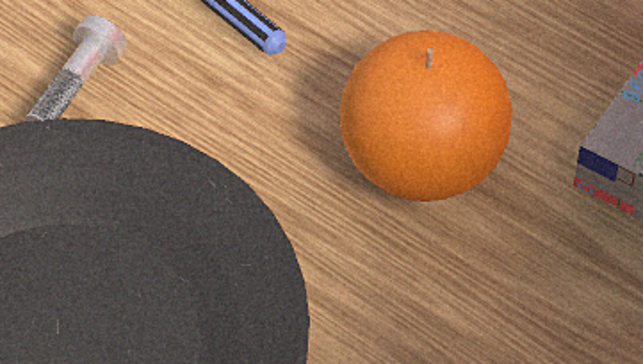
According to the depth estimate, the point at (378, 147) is 30.7 inches from the camera.
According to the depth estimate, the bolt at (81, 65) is 33.0 inches from the camera.
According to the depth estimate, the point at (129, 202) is 31.8 inches from the camera.
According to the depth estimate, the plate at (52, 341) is 30.6 inches from the camera.
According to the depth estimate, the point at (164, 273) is 31.3 inches from the camera.
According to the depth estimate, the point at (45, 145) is 32.1 inches from the camera.
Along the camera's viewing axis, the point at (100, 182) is 31.9 inches out.
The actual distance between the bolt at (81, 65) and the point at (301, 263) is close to 5.1 inches.
